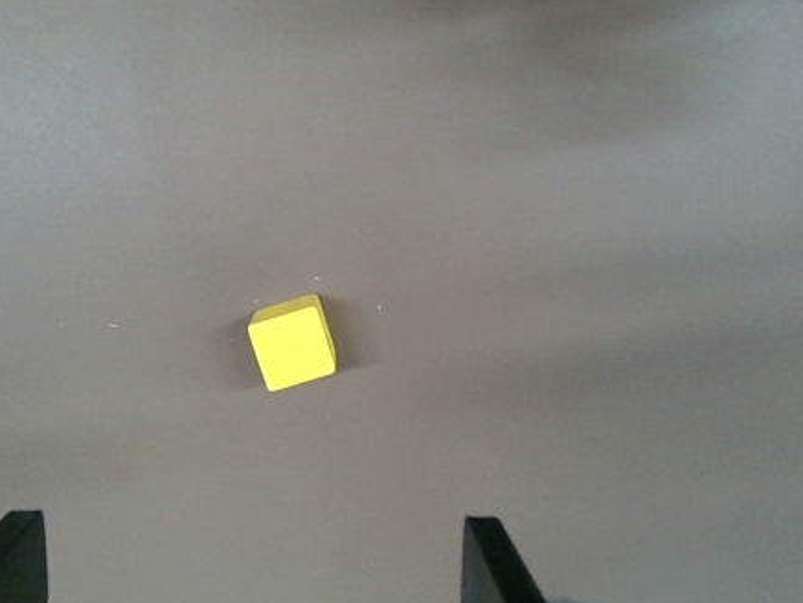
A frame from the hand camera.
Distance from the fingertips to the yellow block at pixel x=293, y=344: 0.32 m.
